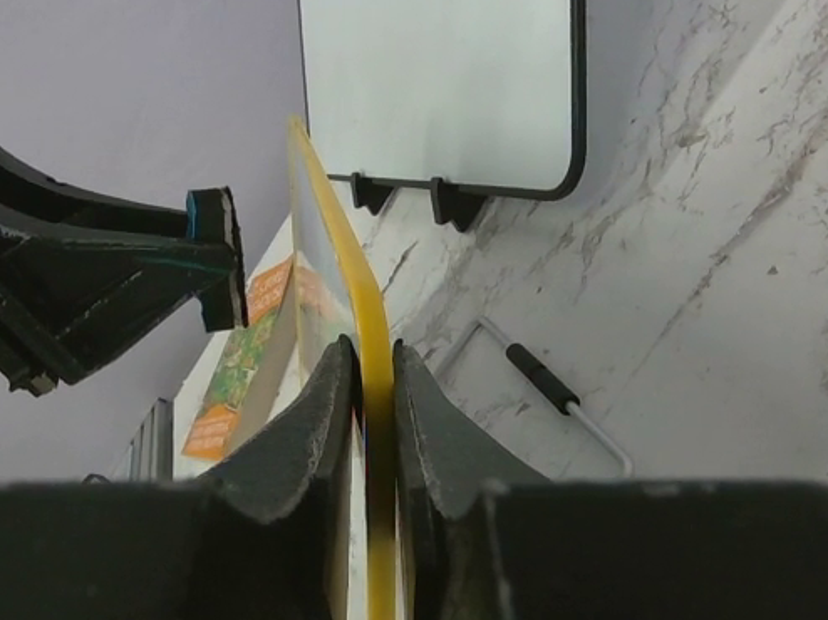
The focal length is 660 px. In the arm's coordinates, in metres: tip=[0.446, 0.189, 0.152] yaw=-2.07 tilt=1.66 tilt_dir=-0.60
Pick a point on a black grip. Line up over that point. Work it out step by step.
Black grip: pixel (543, 382)
Where the gripper would land: (718, 540)
Error right in the picture ≈ -0.049 m
Error up in the picture ≈ 0.093 m
Picture right, in the arm's axes = (cos(yaw), sin(yaw)) = (cos(-2.07), sin(-2.07)) = (-0.479, -0.878)
Picture up, in the arm's axes = (-sin(yaw), cos(yaw)) = (0.878, -0.479)
Move = error right × picture right + error up × picture up = -0.049 × (-0.479, -0.878) + 0.093 × (0.878, -0.479) = (0.105, -0.002) m
New position = tip + move = (0.446, 0.189) + (0.105, -0.002) = (0.551, 0.187) m
Length of the move = √(0.105² + (-0.002)²) = 0.105 m
Already lined up (within 0.02 m)? 0.105 ≥ 0.02, so no
